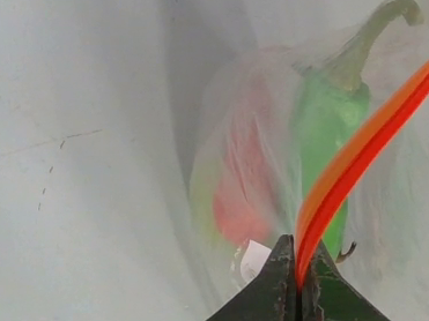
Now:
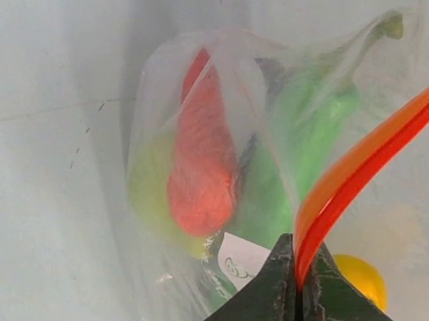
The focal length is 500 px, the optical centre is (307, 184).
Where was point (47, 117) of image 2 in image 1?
[10, 160]
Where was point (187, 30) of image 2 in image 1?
[142, 54]
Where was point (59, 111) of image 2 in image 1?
[21, 153]
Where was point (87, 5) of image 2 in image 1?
[35, 40]
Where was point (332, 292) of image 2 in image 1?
on the gripper
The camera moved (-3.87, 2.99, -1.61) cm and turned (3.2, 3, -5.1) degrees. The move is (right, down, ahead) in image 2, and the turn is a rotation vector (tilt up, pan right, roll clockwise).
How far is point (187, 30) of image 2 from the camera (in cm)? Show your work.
Match in image 1: (142, 54)
Lens distortion: small
Without the rotation = (142, 54) rotated by (-3.2, -3, 5.1) degrees = (126, 66)
Shift in x = 126 − 187 = -61 px
Pixels from centre = 126 − 307 = -181 px
Depth = (focal length × move right − pixels from centre × move ahead) / shift = (500 × (-3.87) − (-181) × (-1.61)) / (-61) = (-1935 − 291.41) / (-61) = -2226.41 / (-61) = 36.5 cm
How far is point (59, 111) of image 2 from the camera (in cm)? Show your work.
Match in image 1: (21, 153)
Lens distortion: small
Without the rotation = (21, 153) rotated by (-3.2, -3, 5.1) degrees = (-11, 153)
Shift in x = -11 − 59 = -70 px
Pixels from centre = -11 − 307 = -318 px
Depth = (focal length × move right − pixels from centre × move ahead) / shift = (500 × (-3.87) − (-318) × (-1.61)) / (-70) = (-1935 − 511.98) / (-70) = -2446.98 / (-70) = 35.0 cm
